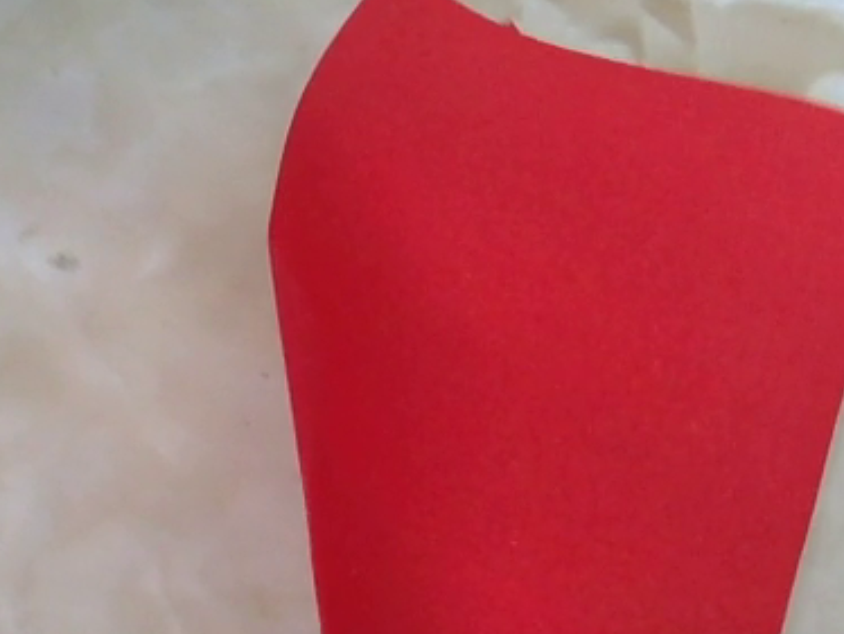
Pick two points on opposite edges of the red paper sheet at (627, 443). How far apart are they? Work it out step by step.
Physical size ≈ 8.1 cm
Opposite edges: (284, 352), (814, 493)
Apparent size = √((814 − 284)² + (493 − 352)²) = 548 px
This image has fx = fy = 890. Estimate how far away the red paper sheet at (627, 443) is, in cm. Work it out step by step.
Distance = focal length × physical size / apparent size = 890 × 8.1 / 548 = 13.2 cm
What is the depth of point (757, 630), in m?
0.118
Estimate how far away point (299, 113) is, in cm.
16.1
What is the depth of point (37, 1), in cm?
18.1
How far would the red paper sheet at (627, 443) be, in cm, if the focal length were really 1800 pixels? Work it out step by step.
Distance = focal length × physical size / apparent size = 1800 × 8.1 / 548 = 26.6 cm
